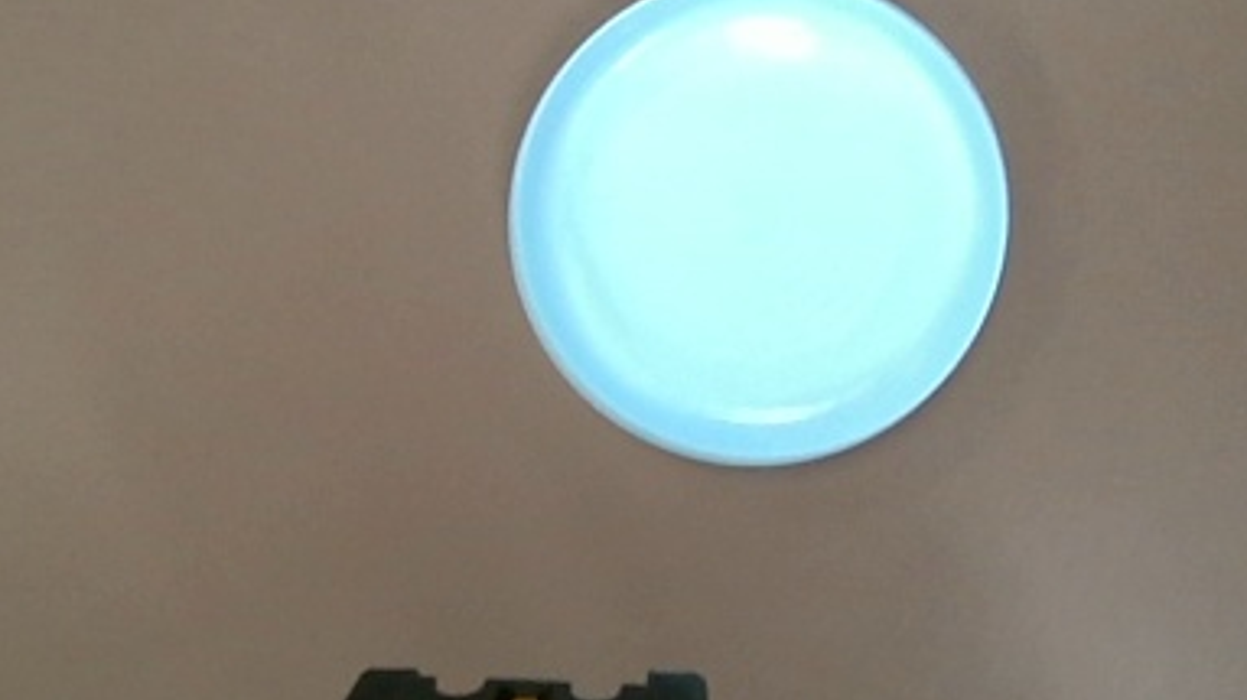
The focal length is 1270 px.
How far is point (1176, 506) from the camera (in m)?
0.486
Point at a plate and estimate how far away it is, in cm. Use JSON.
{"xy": [760, 216], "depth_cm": 48.6}
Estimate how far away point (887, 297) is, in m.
0.480
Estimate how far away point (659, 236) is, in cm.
49.2
